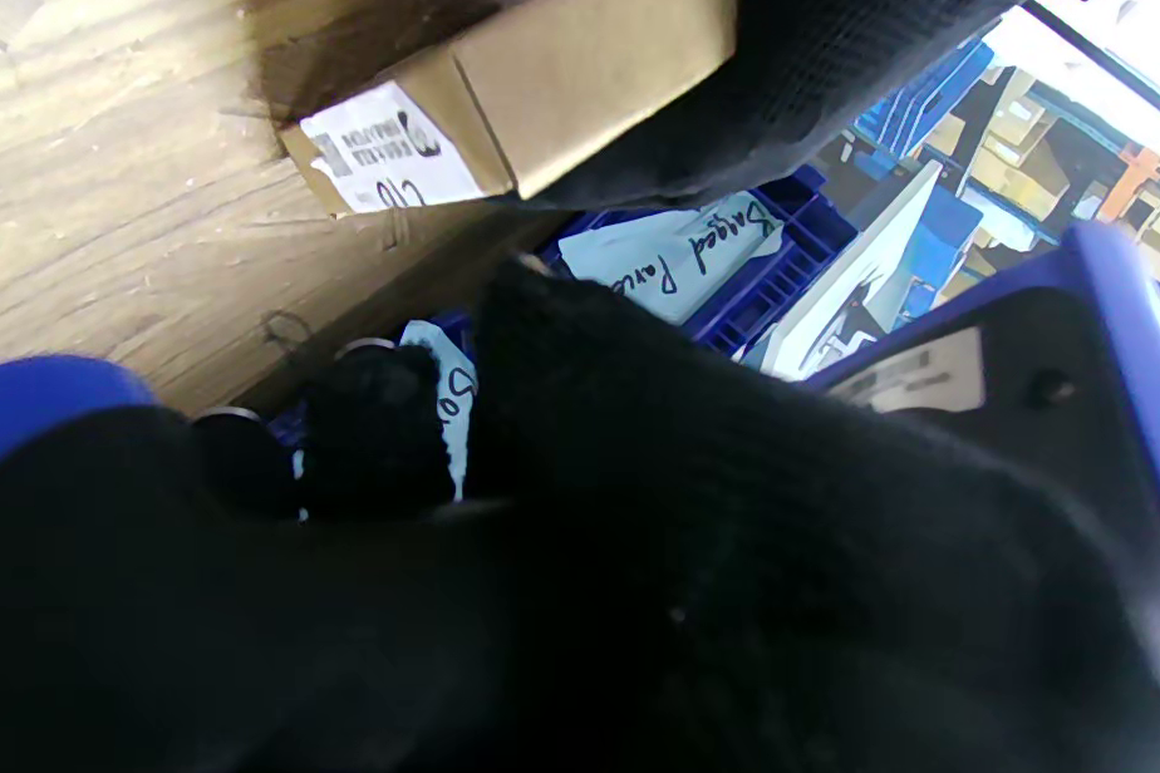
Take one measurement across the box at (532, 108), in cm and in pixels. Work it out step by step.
Real span: about 3.5 cm
Edge pixels: (489, 19), (565, 173)
Span in pixels = sqrt((565 - 489)^2 + (173 - 19)^2) = 172 px
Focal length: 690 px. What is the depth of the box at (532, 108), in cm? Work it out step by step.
Distance = focal length * real span / span in pixels = 690 * 3.5 / 172 = 14.0 cm
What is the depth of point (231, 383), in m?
0.30
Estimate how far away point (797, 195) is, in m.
0.45
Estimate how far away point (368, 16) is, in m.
0.21
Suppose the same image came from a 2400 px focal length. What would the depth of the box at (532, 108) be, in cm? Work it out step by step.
Distance = focal length * real span / span in pixels = 2400 * 3.5 / 172 = 48.8 cm
